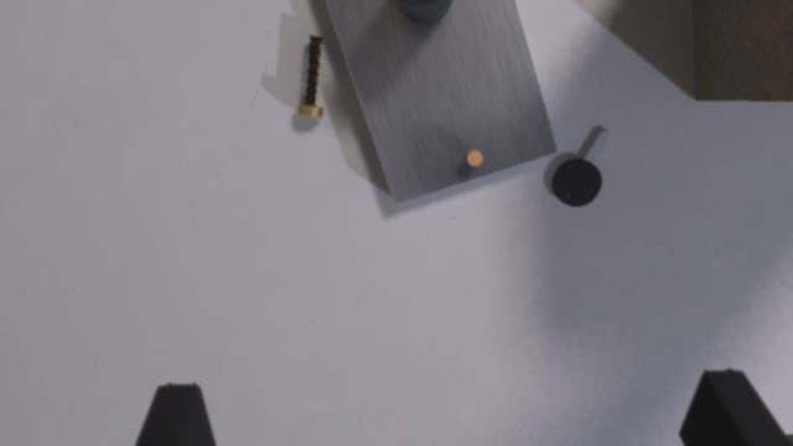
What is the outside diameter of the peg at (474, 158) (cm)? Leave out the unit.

0.8

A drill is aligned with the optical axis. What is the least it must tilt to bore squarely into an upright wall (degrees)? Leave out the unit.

78

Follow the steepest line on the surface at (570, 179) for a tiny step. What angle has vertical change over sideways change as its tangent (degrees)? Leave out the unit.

0

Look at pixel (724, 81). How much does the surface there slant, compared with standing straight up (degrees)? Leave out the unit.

0

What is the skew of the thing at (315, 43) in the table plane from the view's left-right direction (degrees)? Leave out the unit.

83

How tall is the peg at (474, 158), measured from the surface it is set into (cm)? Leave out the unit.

1.2

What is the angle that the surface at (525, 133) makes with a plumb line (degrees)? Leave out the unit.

90

